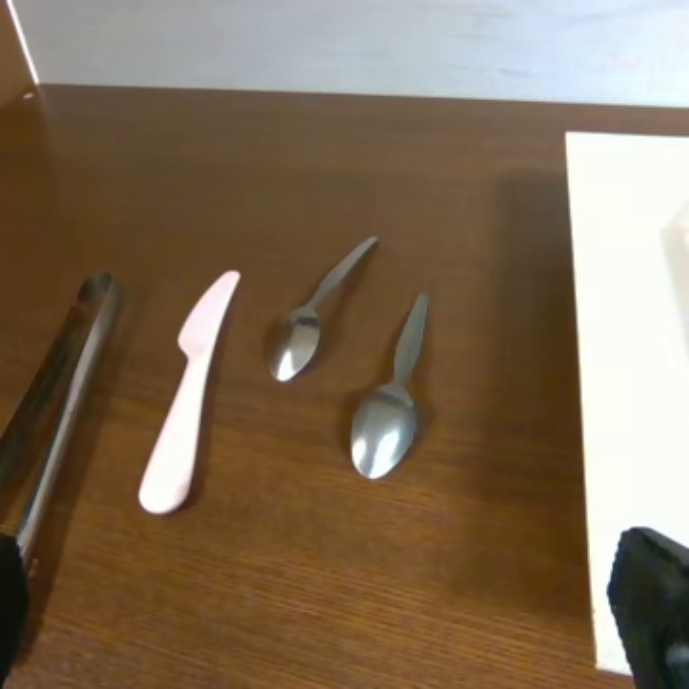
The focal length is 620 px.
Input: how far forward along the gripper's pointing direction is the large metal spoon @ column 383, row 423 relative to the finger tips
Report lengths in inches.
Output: 6.3
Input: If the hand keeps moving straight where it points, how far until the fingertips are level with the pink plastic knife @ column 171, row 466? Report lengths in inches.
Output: 6.1
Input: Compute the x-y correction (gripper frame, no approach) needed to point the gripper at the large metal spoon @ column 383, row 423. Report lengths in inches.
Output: 1.1 to the right / 3.1 down
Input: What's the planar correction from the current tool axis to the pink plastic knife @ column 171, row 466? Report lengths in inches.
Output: 2.7 to the left / 3.8 down
